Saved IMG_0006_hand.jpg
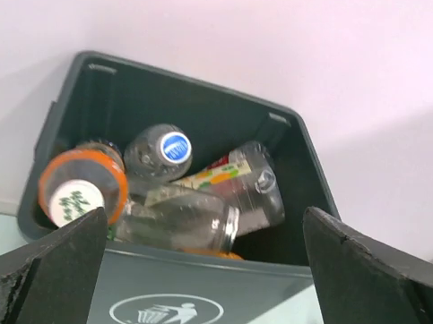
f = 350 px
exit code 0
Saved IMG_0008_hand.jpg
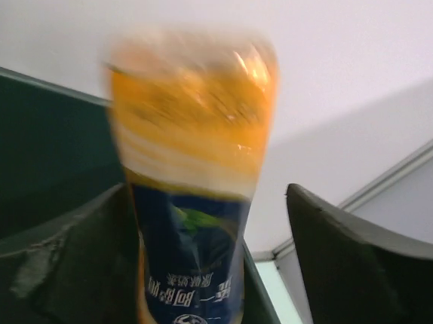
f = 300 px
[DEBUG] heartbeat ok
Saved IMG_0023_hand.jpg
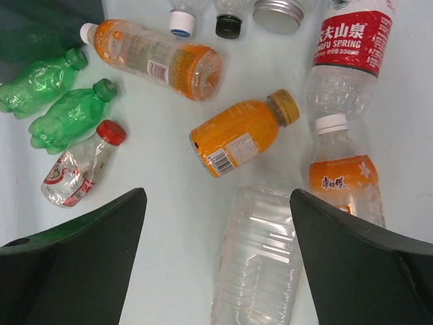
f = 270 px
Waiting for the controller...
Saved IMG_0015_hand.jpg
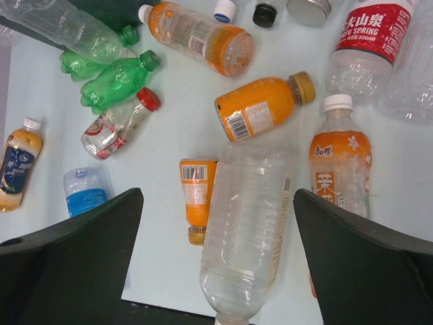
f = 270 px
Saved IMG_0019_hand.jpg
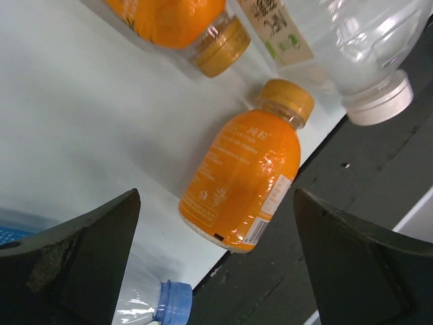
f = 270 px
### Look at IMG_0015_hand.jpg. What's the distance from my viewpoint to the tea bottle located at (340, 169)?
0.263 m

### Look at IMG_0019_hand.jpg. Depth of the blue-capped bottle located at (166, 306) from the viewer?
0.200 m

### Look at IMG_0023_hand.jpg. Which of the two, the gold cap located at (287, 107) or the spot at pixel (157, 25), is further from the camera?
the spot at pixel (157, 25)

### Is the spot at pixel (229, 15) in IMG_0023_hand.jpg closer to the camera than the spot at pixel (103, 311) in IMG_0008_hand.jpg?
no

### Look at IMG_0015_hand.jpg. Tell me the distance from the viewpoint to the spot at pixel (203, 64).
0.425 m

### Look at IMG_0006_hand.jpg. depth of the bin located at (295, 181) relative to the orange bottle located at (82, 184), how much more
0.259 m

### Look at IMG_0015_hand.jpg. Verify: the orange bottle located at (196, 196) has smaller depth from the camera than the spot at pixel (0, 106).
yes

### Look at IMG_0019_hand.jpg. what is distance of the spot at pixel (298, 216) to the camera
0.140 m

